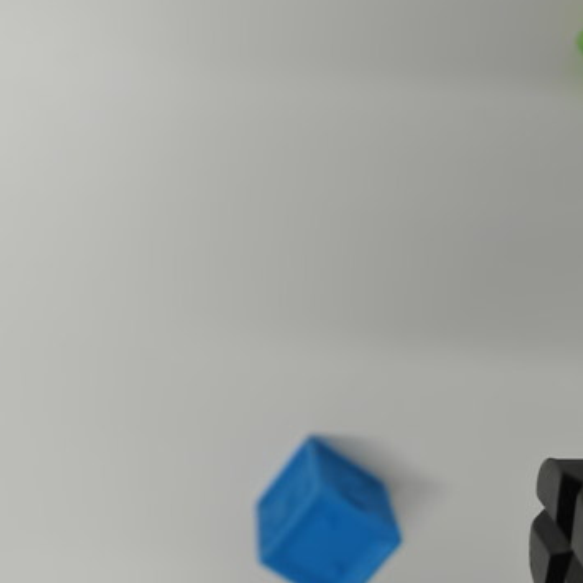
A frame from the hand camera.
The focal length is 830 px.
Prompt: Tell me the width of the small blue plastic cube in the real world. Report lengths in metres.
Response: Around 0.069 metres, I'd say.

